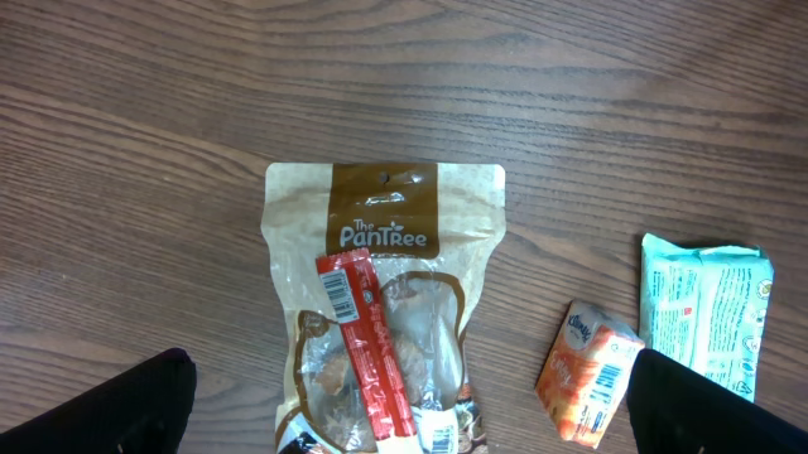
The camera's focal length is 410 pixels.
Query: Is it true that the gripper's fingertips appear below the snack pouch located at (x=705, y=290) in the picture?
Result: yes
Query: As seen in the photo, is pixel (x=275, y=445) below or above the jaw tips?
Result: below
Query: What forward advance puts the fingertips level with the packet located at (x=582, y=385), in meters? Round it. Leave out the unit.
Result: 0.11
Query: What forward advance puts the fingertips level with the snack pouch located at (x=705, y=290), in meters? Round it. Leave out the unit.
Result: 0.14
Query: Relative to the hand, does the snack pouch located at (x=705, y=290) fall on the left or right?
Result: right
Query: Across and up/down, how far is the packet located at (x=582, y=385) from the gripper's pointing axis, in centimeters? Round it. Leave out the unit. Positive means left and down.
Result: -11, 12
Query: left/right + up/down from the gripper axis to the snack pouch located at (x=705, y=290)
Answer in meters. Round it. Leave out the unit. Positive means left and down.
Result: -0.19, 0.08
